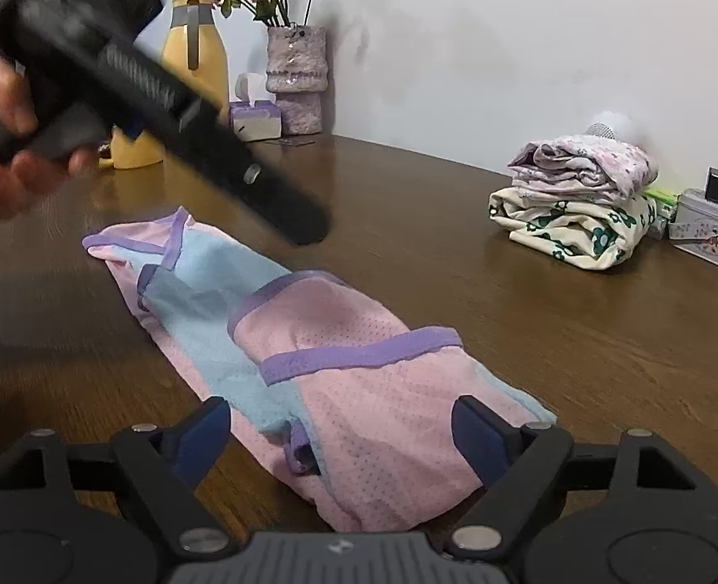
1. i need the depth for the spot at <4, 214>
Roughly 18.0 cm.
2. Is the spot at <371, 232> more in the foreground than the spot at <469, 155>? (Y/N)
Y.
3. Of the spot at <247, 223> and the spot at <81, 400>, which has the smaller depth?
The spot at <81, 400>.
